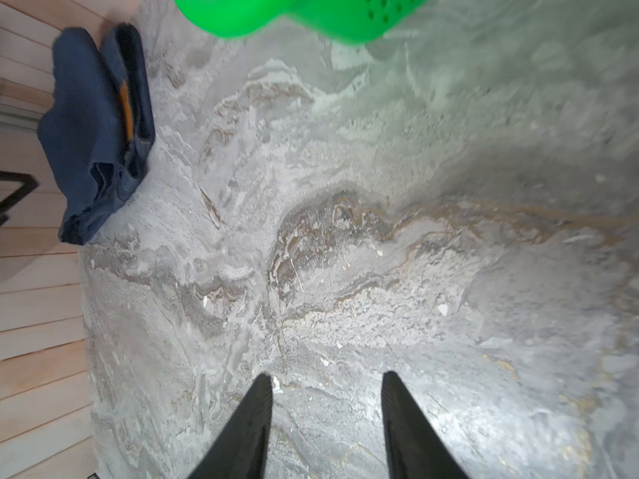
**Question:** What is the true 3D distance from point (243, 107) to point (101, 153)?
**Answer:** I get 24.3 centimetres.

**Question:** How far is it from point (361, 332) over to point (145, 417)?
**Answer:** I get 39.7 centimetres.

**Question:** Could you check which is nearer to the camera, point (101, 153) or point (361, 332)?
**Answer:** Should be point (361, 332).

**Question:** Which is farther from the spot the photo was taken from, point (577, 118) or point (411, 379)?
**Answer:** I think point (411, 379).

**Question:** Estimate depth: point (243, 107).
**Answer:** Roughly 23.9 centimetres.

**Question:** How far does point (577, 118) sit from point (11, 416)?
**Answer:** Roughly 89.4 centimetres in a straight line.

